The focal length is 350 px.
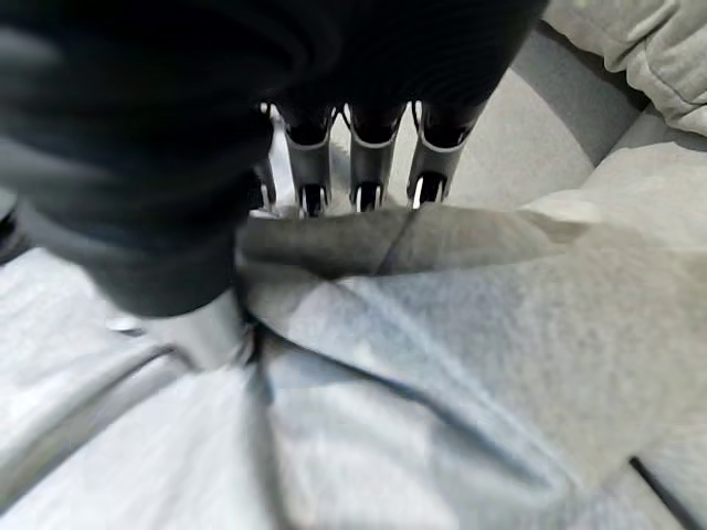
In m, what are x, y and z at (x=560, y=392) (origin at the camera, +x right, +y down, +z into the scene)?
(0.044, 0.022, 0.069)

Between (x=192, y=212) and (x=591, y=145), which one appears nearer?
(x=192, y=212)

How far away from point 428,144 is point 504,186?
325 mm

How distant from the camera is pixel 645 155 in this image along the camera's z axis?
1.082ft

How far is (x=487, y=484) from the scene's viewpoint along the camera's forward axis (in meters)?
0.07

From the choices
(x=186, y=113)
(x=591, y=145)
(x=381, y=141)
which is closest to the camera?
(x=186, y=113)

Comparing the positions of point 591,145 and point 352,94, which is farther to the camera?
point 591,145

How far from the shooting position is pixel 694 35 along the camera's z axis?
24.6cm

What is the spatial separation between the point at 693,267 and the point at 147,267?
0.362 ft

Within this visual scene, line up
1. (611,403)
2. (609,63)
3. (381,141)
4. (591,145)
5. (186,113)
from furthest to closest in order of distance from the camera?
(591,145) > (609,63) > (381,141) > (611,403) > (186,113)

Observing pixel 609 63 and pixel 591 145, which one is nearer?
pixel 609 63

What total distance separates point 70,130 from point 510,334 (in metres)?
0.08

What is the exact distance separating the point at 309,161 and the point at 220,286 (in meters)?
0.07

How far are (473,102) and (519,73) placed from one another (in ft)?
1.27

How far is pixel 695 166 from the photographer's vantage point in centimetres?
27.5

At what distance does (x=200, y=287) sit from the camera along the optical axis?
73 mm

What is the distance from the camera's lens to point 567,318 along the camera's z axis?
0.240ft

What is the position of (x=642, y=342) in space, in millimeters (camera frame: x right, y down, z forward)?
(60, 12, 68)

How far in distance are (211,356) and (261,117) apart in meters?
0.06

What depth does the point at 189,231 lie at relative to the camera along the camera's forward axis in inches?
2.30

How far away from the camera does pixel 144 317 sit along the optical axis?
0.08 meters

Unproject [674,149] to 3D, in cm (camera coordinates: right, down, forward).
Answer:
(29.8, -11.7, 30.5)

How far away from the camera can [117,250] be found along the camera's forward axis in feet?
0.18
